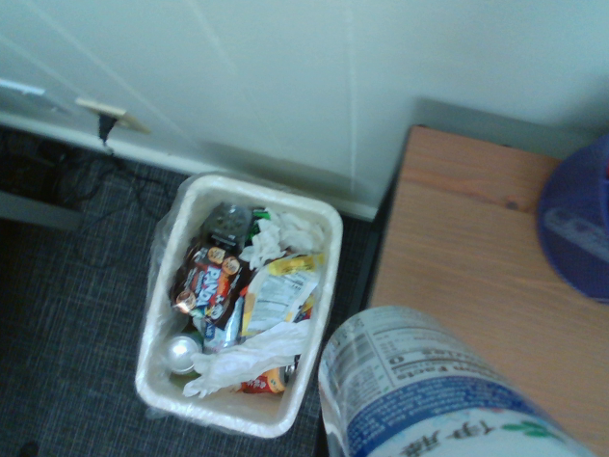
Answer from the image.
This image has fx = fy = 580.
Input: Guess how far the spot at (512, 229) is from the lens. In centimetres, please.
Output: 39.9 centimetres
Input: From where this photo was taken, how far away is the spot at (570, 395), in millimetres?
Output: 383 millimetres
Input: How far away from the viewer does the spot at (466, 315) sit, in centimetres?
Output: 39.4 centimetres
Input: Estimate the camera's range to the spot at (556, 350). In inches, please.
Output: 15.3 inches
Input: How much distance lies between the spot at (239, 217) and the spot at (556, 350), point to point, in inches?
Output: 21.7 inches
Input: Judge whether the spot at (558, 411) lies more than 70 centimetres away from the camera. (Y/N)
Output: N
